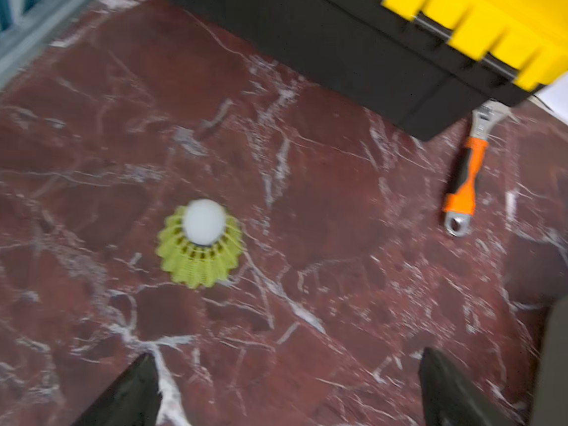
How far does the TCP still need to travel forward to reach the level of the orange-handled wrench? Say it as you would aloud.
Twenty-eight centimetres.

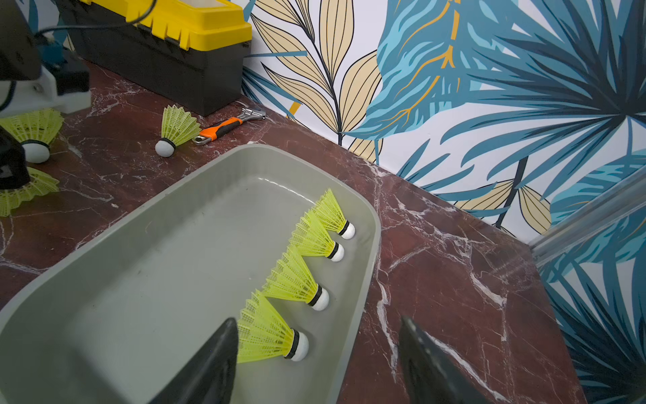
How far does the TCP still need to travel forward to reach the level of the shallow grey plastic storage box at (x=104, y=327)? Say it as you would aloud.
Eight centimetres.

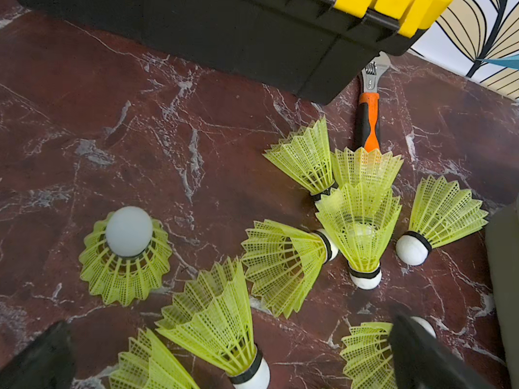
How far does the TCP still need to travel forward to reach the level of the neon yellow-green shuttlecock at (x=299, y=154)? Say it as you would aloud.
Eighteen centimetres.

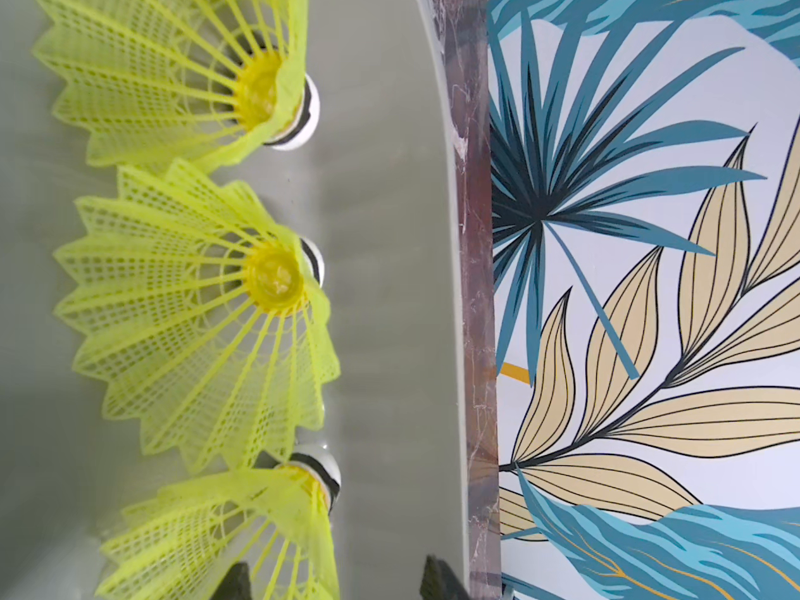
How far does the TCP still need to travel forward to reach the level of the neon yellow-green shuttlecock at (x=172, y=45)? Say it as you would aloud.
Seven centimetres.

